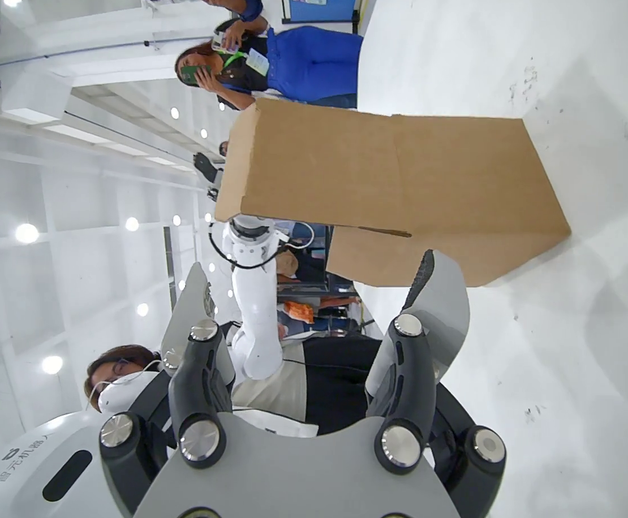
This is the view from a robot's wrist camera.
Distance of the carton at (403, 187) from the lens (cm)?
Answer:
I'd estimate 13.4 cm.
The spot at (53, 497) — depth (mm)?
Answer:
Maybe 264 mm.
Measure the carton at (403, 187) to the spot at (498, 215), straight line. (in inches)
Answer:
It comes to 1.9 in.
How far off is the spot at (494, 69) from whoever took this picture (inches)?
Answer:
The spot at (494, 69) sits about 7.0 in away.
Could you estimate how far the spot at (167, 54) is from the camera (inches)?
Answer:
106.1 in or so.
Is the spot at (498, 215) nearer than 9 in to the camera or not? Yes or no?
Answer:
yes
